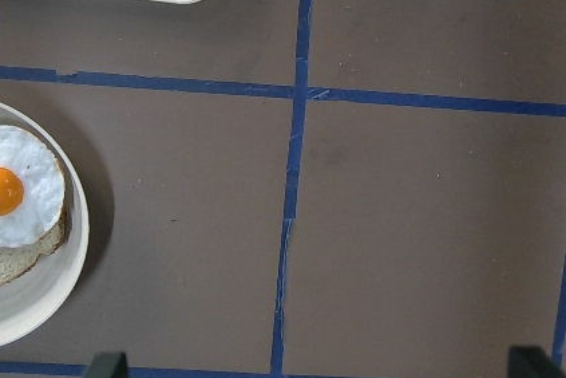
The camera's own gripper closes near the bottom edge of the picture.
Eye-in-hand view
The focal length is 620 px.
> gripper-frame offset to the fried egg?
Roughly 20.5 centimetres left, 0.0 centimetres up and 28.5 centimetres forward.
